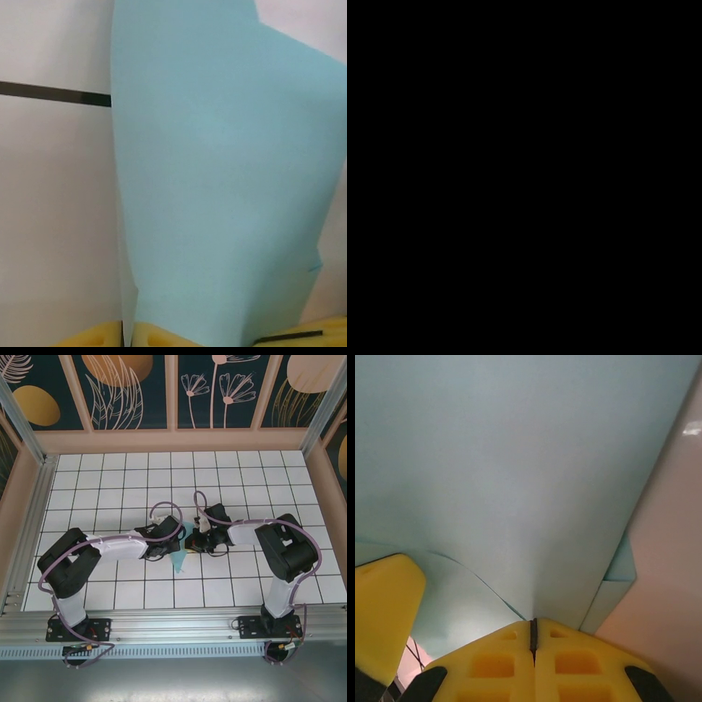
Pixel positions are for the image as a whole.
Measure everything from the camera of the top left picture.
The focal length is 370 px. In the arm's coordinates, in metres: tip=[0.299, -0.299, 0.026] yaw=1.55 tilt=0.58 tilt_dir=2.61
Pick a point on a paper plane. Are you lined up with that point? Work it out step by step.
Paper plane: at (225, 187)
Where the gripper would land: (107, 321)
Offset right in the picture ≈ 0.039 m
Offset up in the picture ≈ 0.041 m
Picture right, in the arm's axes = (cos(yaw), sin(yaw)) = (cos(1.55), sin(1.55)) = (0.021, 1.000)
Picture up, in the arm's axes = (-sin(yaw), cos(yaw)) = (-1.000, 0.021)
Move = offset right · picture right + offset up · picture up = 0.039 · (0.021, 1.000) + 0.041 · (-1.000, 0.021) = (-0.040, 0.040) m
New position = tip + move = (0.299, -0.299) + (-0.040, 0.040) = (0.259, -0.259) m
Distance to move = √((-0.040)² + 0.040²) = 0.057 m
Lined up (within 0.02 m)? 0.057 ≥ 0.02, so no
